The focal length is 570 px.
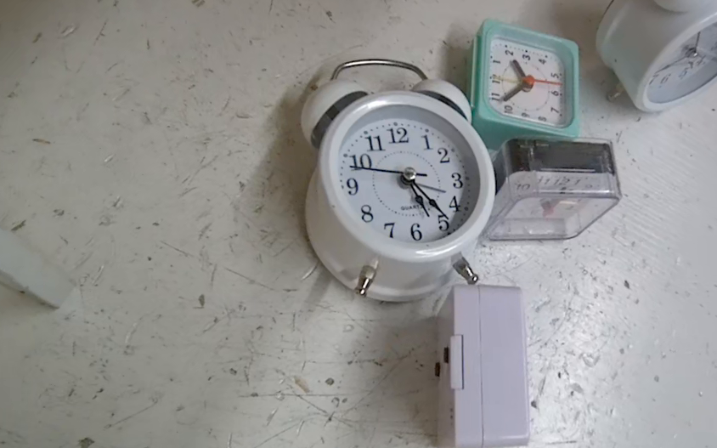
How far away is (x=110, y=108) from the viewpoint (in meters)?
0.296

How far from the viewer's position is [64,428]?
250mm

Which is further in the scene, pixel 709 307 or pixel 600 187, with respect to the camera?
pixel 709 307

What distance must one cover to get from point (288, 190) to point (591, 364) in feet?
0.576

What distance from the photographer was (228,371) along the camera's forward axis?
0.262 metres

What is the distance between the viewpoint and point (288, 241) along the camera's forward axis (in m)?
0.284

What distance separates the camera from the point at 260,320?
10.64 inches

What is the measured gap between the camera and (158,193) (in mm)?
285

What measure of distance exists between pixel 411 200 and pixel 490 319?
0.065 metres

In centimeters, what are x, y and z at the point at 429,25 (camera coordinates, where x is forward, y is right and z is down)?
(33.5, 4.4, -10.9)

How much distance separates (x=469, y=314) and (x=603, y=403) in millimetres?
111

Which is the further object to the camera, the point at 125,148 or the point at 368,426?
the point at 125,148

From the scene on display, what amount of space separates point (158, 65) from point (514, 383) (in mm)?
223

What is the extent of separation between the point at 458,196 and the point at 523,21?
0.148 meters

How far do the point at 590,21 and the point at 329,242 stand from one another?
234 mm

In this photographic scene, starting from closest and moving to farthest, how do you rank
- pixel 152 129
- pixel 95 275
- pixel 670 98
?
1. pixel 95 275
2. pixel 152 129
3. pixel 670 98

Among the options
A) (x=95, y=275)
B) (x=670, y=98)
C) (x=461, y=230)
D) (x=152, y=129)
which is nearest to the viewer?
(x=461, y=230)

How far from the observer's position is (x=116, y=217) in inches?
11.00

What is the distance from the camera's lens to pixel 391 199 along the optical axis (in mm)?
257

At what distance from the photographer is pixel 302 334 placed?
27.0cm

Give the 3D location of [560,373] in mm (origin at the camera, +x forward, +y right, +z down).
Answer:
(276, 104, 72)

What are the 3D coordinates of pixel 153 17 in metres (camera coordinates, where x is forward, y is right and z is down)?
(0.314, -0.098, -0.097)
